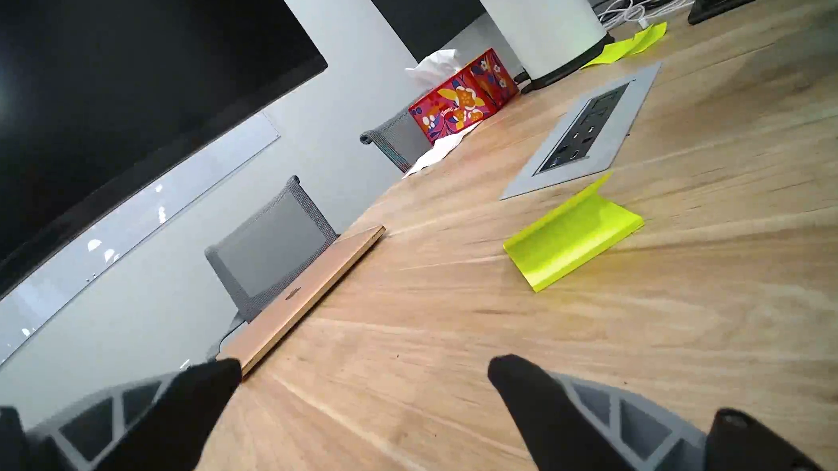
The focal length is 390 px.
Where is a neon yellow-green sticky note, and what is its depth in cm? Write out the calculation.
Location: (587, 225)
Opposite edges: (519, 269), (617, 205)
Span in pixels = sqrt((617 - 519)^2 + (269 - 205)^2) = 117 px
Physical span ≈ 7.7 cm
Distance from the camera = focal length * physical span / span in pixels = 390 * 7.7 / 117 = 25.7 cm
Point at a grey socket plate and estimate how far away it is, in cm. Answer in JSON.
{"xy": [605, 148], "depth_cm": 32.9}
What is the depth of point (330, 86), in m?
2.630
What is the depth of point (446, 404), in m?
0.210
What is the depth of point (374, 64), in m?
2.759
